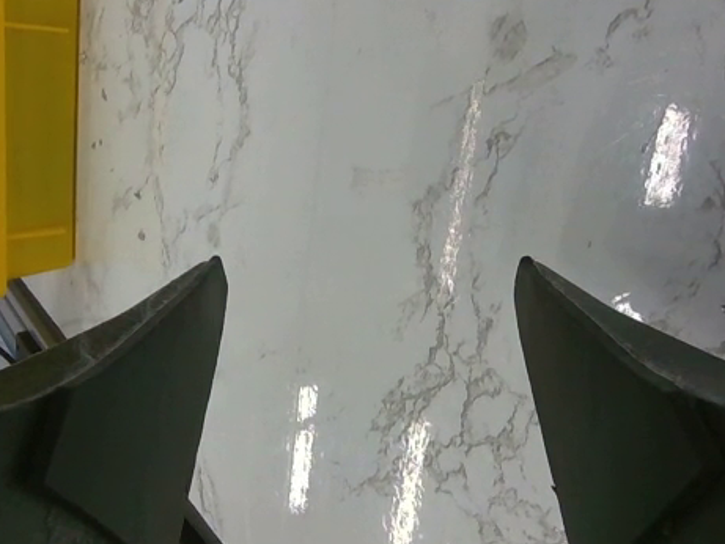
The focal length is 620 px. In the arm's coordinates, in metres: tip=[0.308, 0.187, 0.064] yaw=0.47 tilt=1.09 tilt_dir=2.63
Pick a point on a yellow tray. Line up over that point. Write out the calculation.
Yellow tray: at (29, 13)
Going straight down, the gripper lands at: (499, 255)
Gap right in the picture ≈ -0.348 m
Gap up in the picture ≈ 0.132 m
Picture right, in the arm's axes = (cos(yaw), sin(yaw)) = (cos(0.47), sin(0.47)) = (0.892, 0.453)
Picture up, in the arm's axes = (-sin(yaw), cos(yaw)) = (-0.453, 0.892)
Move = gap right × picture right + gap up × picture up = -0.348 × (0.892, 0.453) + 0.132 × (-0.453, 0.892) = (-0.370, -0.040) m
New position = tip + move = (0.308, 0.187) + (-0.370, -0.040) = (-0.062, 0.147) m
Distance to move = √((-0.370)² + (-0.040)²) = 0.372 m
Lined up already (within 0.02 m)? 0.372 ≥ 0.02, so no
